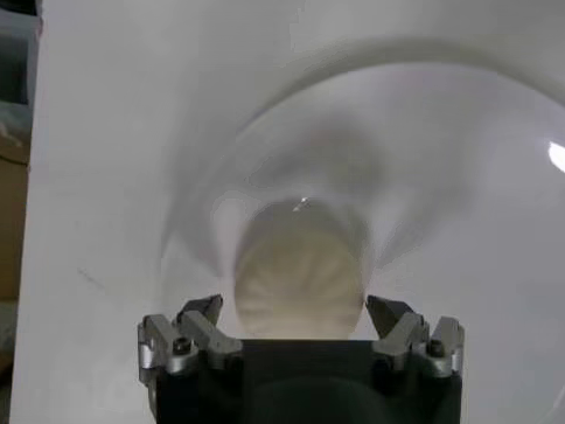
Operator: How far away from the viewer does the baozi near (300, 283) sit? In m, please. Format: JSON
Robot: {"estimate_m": 0.230}
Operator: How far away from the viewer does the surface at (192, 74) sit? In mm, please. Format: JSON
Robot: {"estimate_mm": 245}
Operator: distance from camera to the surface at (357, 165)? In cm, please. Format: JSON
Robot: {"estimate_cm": 24.4}
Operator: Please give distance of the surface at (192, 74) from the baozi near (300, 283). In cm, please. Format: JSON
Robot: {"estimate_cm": 14.9}
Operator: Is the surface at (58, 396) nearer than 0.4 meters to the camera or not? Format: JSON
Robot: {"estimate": true}
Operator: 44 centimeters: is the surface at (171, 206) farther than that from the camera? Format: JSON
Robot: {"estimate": false}
